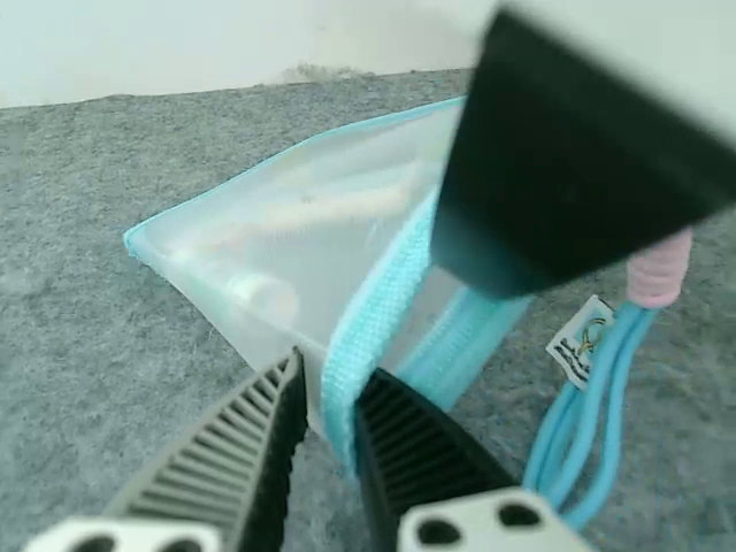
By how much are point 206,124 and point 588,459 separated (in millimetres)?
334

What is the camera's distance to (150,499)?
0.270 ft

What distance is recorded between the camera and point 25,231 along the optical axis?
0.30m

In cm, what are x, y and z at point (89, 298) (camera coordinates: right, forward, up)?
(-14.4, 27.1, -1.1)

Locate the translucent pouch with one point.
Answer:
(289, 230)

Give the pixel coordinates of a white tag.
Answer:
[581,340]

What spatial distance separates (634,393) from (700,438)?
1.12 inches

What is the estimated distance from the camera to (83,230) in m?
0.31

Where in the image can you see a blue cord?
(587,442)

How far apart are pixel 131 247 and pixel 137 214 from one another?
4.4 centimetres

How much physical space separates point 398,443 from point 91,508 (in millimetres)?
157

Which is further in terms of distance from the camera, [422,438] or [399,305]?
[399,305]

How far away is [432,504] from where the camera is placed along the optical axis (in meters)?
0.08

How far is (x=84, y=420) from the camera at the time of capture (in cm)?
22.2

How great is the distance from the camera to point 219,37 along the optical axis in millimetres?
413

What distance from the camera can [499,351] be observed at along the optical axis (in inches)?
9.42

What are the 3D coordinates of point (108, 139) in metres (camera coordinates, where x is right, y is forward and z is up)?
(-0.184, 0.372, 0.098)

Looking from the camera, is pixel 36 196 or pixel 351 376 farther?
pixel 36 196

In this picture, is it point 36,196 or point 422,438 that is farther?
point 36,196

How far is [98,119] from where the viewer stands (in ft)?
1.28
